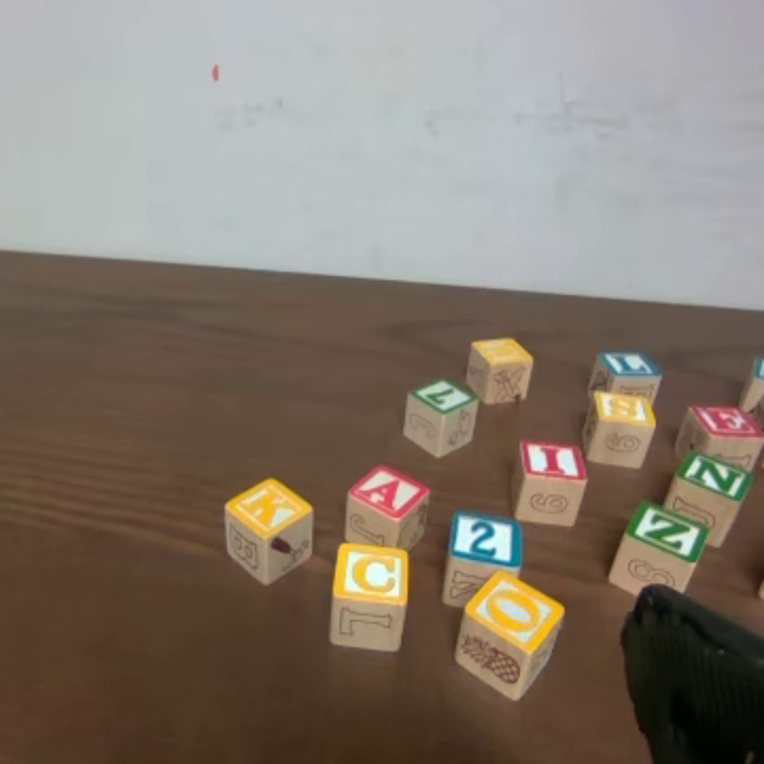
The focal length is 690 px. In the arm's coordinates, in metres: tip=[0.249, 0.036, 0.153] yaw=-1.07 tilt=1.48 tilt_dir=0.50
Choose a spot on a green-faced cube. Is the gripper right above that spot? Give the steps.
Green-faced cube: at (440, 404)
Where the gripper would land: below the picture
Offset right in the picture ≈ 0.089 m
Offset up in the picture ≈ 0.263 m
Picture right, in the arm's axes = (cos(yaw), sin(yaw)) = (cos(-1.07), sin(-1.07)) = (0.480, -0.877)
Picture up, in the arm's axes = (-sin(yaw), cos(yaw)) = (0.877, 0.480)
Move = offset right * picture right + offset up * picture up = 0.089 * (0.480, -0.877) + 0.263 * (0.877, 0.480) = (0.273, 0.048) m
Target = tip + move = (0.249, 0.036) + (0.273, 0.048) = (0.522, 0.084) m
Distance to move = sqrt(0.273^2 + 0.048^2) = 0.277 m
Lined up (within 0.02 m)? 0.277 >= 0.02, so no
